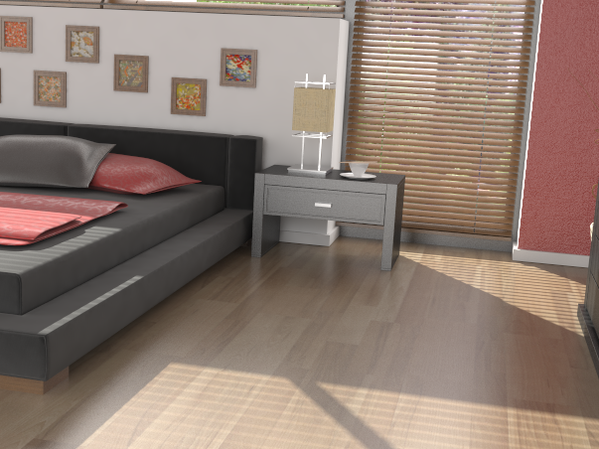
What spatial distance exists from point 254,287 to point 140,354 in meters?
0.99

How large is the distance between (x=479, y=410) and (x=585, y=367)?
0.63 m

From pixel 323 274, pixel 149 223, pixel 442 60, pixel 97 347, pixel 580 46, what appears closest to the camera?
pixel 97 347

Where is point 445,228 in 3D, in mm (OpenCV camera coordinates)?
(807, 25, 4895)

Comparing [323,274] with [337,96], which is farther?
[337,96]

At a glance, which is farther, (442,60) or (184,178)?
(442,60)

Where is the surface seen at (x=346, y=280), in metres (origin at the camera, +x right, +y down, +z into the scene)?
(0.21, 0.26, 4.03)

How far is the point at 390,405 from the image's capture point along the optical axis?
259 centimetres

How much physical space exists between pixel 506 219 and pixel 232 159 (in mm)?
1523

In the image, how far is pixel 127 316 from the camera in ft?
9.88

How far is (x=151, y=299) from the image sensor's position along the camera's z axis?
322 cm

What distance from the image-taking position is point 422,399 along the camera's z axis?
2649 millimetres

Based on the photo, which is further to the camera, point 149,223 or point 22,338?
point 149,223

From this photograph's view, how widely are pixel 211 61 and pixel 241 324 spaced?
1.93 metres

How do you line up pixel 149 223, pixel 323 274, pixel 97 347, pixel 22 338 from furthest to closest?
1. pixel 323 274
2. pixel 149 223
3. pixel 97 347
4. pixel 22 338

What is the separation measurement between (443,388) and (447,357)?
31cm

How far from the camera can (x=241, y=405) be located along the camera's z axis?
252 centimetres

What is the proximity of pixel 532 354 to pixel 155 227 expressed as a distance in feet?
5.20

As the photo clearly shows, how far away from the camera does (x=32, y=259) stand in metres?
2.80

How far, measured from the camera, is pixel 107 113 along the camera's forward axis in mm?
4911

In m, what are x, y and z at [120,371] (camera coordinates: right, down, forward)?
(-0.56, 0.46, 2.73)

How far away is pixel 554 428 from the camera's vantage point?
2495 mm

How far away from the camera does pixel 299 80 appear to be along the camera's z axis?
4.65m
